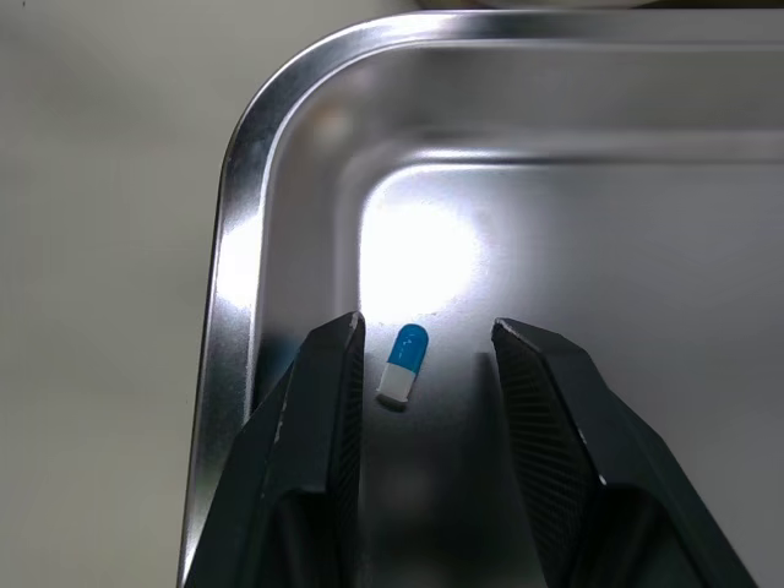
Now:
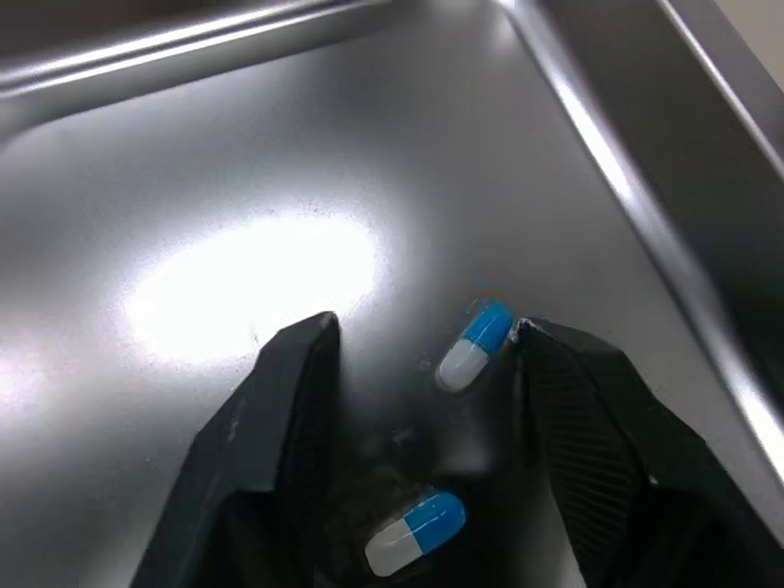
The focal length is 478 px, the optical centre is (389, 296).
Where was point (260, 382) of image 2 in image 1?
on the gripper
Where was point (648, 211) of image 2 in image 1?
out of view
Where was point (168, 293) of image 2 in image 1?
hidden
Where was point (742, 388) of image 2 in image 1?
out of view
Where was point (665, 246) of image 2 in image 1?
out of view
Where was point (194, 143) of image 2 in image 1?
[574, 262]
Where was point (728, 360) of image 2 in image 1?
out of view
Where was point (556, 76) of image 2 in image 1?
out of view
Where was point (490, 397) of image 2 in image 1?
moved
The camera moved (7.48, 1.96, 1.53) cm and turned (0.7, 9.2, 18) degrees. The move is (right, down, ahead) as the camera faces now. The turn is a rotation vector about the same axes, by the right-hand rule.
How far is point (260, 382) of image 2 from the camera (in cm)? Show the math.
Same point in image 1: it moves with the camera, so can't triangulate
Depth ≈ 7.1 cm
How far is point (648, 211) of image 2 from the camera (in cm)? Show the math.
Same point in image 1: out of view, so can't triangulate
Depth ≈ 12.4 cm
